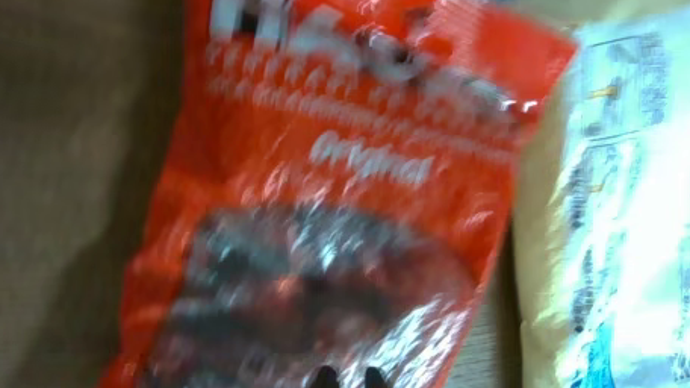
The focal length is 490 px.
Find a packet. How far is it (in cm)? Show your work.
Pixel: (369, 82)
Endpoints: (153, 199), (484, 285)
Apparent size = √((484 − 153)² + (285 − 199)²) = 342 px
True size ≈ 9.1 cm
Distance from the camera = focal length × true size / apparent size = 490 × 9.1 / 342 = 13.0 cm
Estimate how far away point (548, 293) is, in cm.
19.0
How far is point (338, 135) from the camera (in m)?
0.120
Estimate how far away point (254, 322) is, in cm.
12.3
